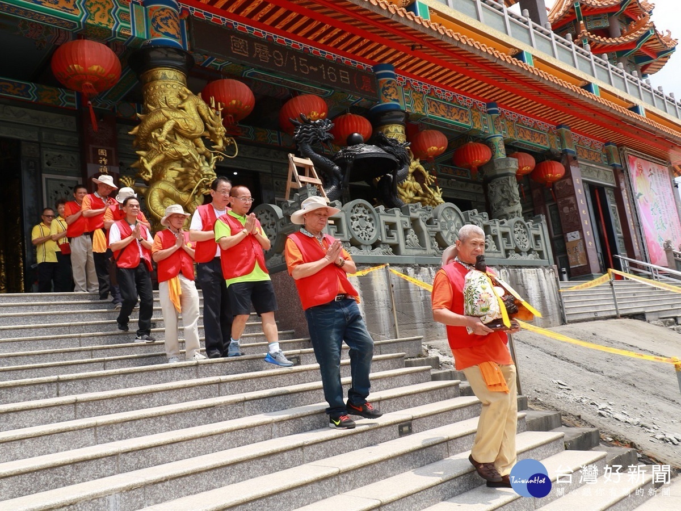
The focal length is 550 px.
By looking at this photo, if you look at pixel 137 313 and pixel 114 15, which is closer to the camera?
pixel 137 313

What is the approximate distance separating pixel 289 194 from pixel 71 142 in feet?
16.1

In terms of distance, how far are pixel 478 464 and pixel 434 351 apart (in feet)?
10.8

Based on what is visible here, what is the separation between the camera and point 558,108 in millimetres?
13891

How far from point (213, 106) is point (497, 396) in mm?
6586

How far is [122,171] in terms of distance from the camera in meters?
10.5

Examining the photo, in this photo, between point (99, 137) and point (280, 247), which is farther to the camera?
point (99, 137)

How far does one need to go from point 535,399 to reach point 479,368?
7.78 ft

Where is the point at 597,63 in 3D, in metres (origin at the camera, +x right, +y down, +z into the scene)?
(8.12, -6.04, 17.34)

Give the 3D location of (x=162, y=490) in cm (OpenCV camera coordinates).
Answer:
(-87, 114, 268)

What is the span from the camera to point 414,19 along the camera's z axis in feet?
30.3

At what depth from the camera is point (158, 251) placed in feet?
16.2

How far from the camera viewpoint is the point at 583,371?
6.54 metres

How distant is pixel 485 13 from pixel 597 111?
12.4 ft

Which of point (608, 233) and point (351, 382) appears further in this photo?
point (608, 233)

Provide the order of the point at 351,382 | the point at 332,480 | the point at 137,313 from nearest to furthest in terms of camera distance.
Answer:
the point at 332,480
the point at 351,382
the point at 137,313

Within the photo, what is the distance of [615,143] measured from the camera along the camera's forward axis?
17422 millimetres

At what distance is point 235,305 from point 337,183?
4.15 meters

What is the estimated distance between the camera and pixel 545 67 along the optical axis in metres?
15.2

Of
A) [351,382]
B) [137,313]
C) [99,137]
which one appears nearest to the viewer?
[351,382]

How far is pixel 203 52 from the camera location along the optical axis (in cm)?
841

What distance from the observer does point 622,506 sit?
3.53 metres

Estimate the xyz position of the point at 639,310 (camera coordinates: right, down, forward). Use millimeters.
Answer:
(6308, 1156, 11609)
